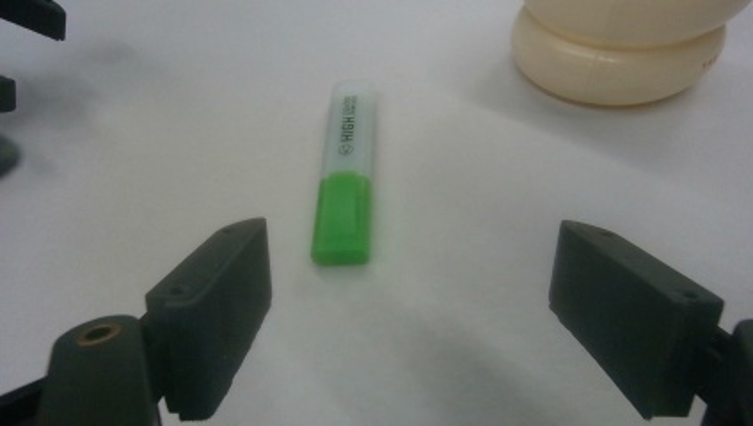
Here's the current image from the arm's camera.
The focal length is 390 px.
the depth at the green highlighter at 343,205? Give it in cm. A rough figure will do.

Roughly 17 centimeters.

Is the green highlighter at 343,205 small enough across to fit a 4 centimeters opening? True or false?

True.

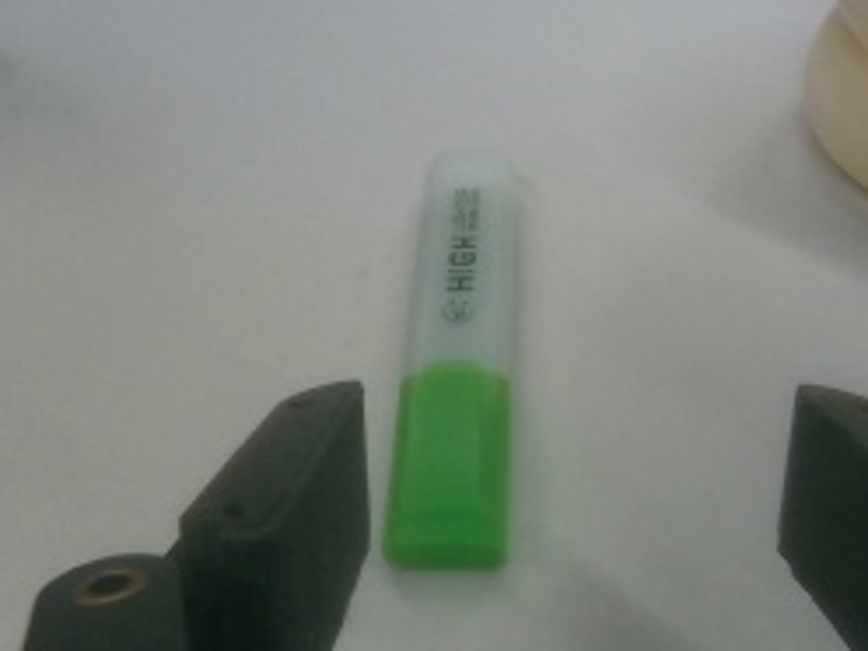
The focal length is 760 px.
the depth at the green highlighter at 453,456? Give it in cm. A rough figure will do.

Roughly 16 centimeters.

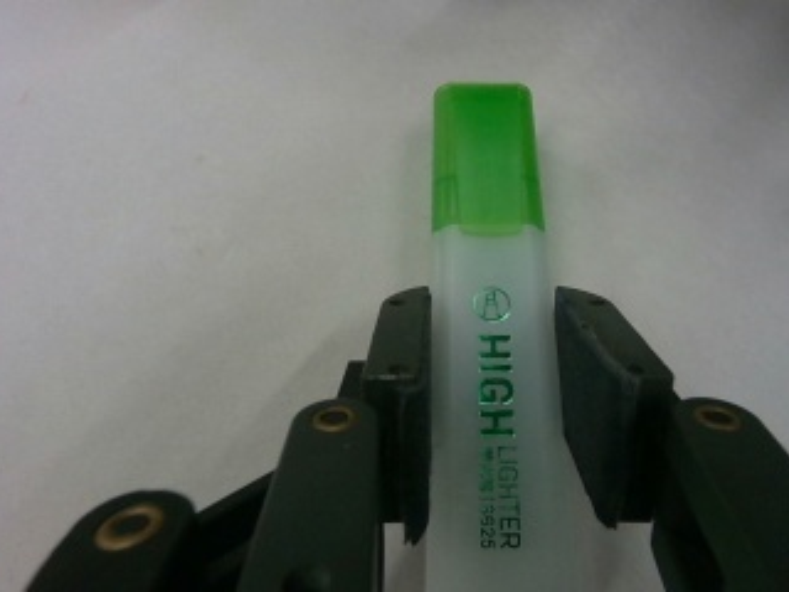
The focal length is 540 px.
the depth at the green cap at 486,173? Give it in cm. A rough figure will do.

Roughly 10 centimeters.

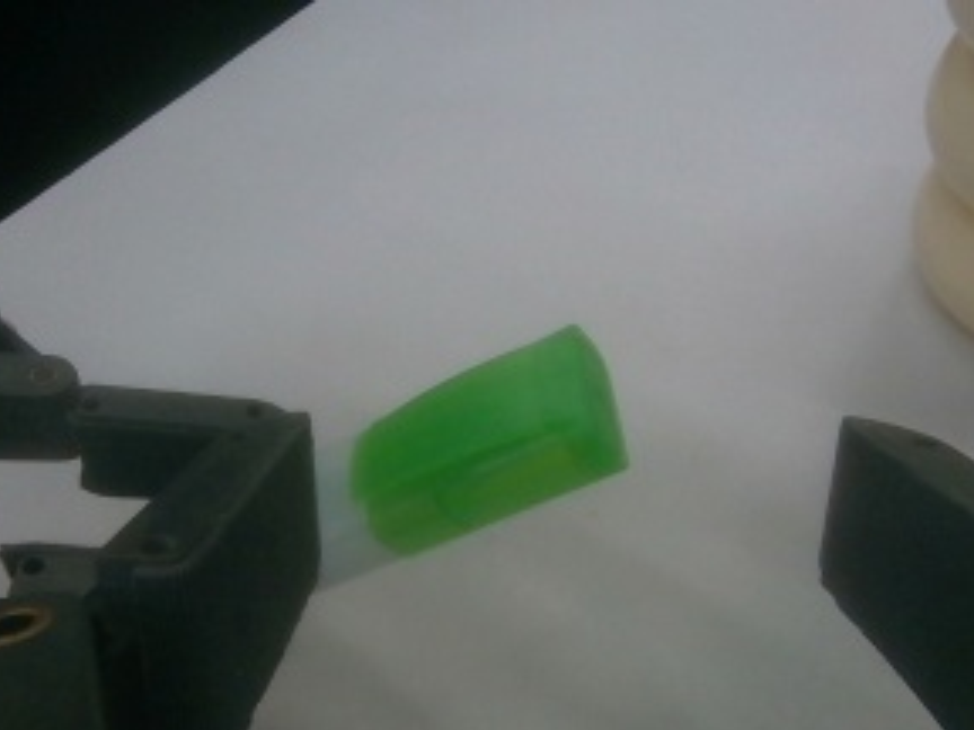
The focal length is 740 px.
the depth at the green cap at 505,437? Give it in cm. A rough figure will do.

Roughly 11 centimeters.

